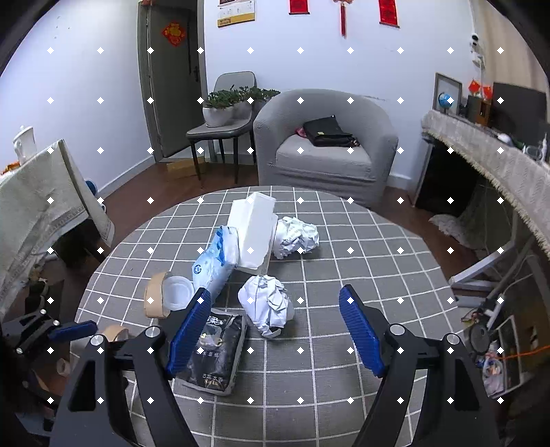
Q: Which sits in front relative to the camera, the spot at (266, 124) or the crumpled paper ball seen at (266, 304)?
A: The crumpled paper ball seen at (266, 304)
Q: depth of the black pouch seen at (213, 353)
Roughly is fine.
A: 142 mm
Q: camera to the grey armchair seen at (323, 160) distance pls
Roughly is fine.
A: 958 mm
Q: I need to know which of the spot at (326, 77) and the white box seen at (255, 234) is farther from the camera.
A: The spot at (326, 77)
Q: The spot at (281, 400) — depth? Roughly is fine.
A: 131 mm
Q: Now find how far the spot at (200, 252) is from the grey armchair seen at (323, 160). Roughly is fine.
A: 856 mm
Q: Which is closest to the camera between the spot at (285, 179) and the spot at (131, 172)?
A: The spot at (285, 179)
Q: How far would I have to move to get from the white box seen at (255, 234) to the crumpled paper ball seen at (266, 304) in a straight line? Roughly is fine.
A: 68 mm
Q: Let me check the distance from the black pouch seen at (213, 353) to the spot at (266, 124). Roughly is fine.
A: 963 mm
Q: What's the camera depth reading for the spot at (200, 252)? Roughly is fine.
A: 263 mm
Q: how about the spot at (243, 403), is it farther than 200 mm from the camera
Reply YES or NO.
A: NO
